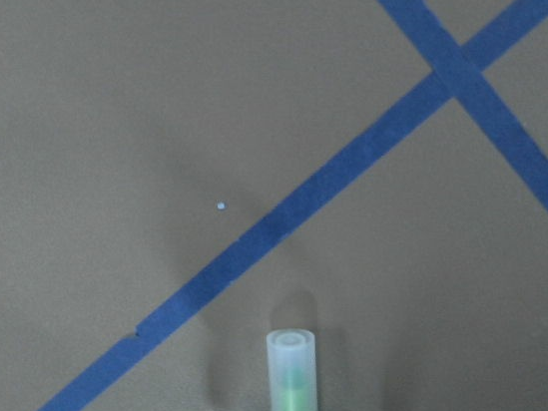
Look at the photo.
Pixel (275, 136) has a depth from the camera of 14.6 centimetres.
The pen at (291, 387) has a depth from the camera of 14.8 centimetres.
The camera is separated from pixel (76, 225) by 15.2 centimetres.
As the crow flies, the pen at (291, 387) to pixel (76, 225) is 8.8 centimetres.
As far as I can tell, pixel (283, 194) is 14.9 centimetres from the camera.
In this image, the depth of pixel (425, 1) is roughly 13.9 centimetres.
From the lens, pixel (94, 364) is about 16.0 centimetres away.
